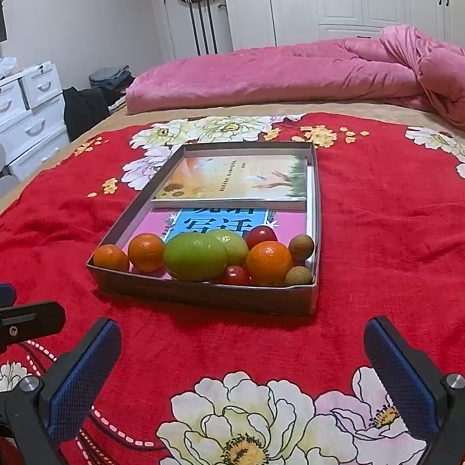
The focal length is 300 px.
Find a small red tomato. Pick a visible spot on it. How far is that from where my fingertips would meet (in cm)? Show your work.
Where the fingertips would meet: pixel (246, 315), depth ~ 12.9 cm
Small red tomato: pixel (235, 276), depth ~ 24.5 cm
Forward = object depth - fingertip depth = 24.5 - 12.9 = 11.6 cm
Right of the fingertips ~ -0.8 cm
Down from the fingertips ~ -0.1 cm
Straight-line distance = sqrt(forward**2 + right**2 + down**2) = sqrt(11.6**2 + (-0.8)**2 + (-0.1)**2) = 11.6 cm
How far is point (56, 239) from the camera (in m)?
0.38
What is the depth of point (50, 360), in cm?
21.3
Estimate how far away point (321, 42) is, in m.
1.07
